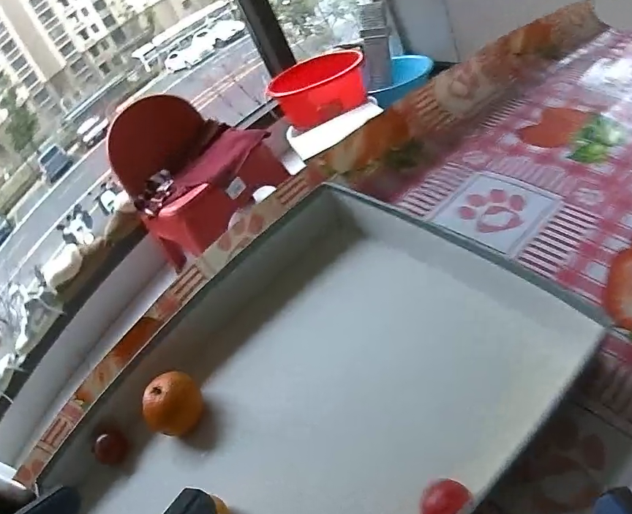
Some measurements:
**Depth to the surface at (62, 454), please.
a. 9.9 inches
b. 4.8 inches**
a. 9.9 inches

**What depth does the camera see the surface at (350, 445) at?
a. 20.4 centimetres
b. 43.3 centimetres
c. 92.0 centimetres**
a. 20.4 centimetres

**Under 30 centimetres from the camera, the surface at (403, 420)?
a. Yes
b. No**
a. Yes

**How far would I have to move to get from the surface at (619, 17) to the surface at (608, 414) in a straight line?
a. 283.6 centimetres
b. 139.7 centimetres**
b. 139.7 centimetres

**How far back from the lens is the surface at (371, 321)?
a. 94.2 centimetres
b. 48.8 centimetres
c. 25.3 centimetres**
c. 25.3 centimetres

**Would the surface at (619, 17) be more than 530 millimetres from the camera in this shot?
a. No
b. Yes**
b. Yes

